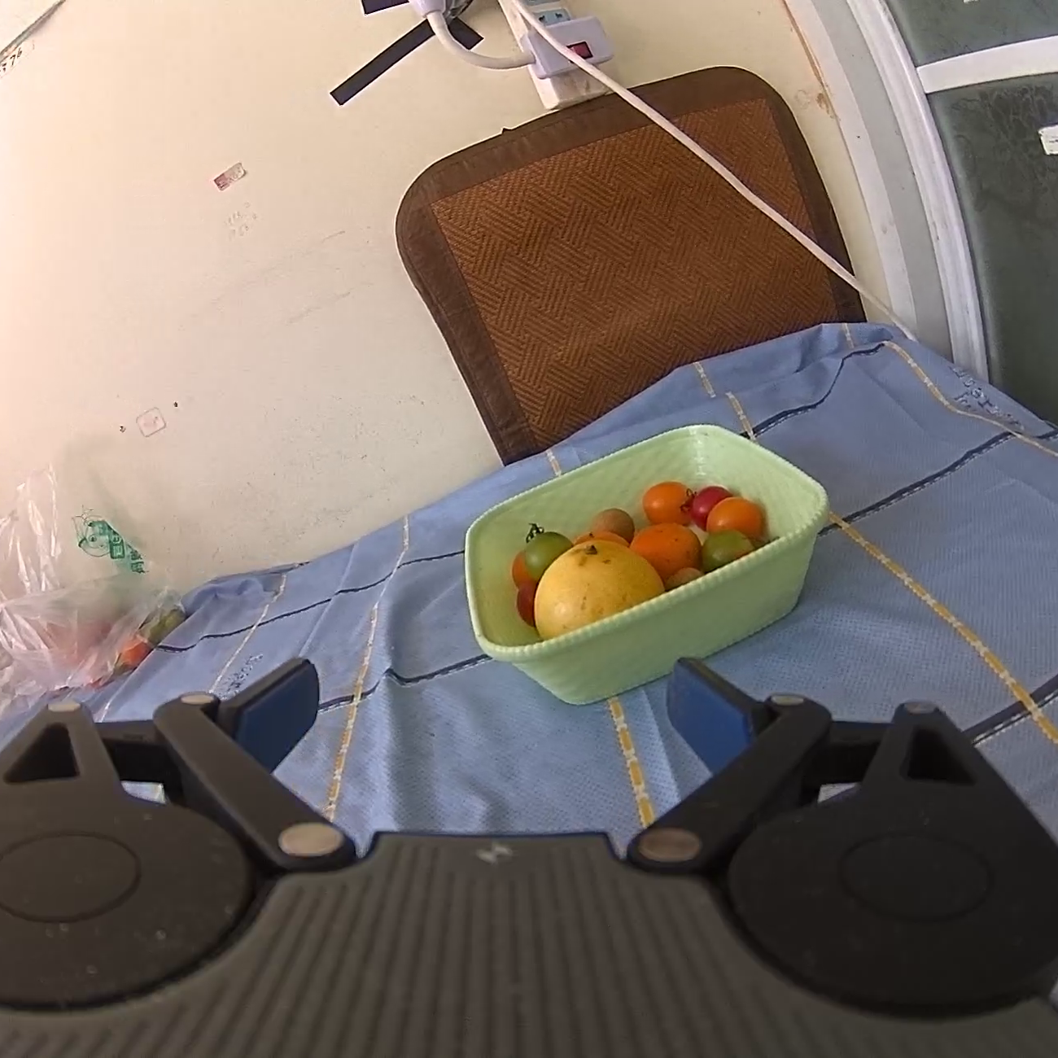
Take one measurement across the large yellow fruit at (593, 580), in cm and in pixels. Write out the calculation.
True size ~ 5.4 cm
Edges: (535, 604), (645, 560)
Size in the image = sqrt((645 - 535)**2 + (604 - 560)**2) = 118 px
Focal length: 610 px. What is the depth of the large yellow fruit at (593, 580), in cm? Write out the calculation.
Distance = focal length * true size / size in the image = 610 * 5.4 / 118 = 27.9 cm
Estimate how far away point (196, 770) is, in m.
0.067
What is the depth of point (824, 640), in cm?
23.9
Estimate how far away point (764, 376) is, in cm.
49.3
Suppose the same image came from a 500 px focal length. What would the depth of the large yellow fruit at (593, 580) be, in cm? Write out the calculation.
Distance = focal length * true size / size in the image = 500 * 5.4 / 118 = 22.9 cm
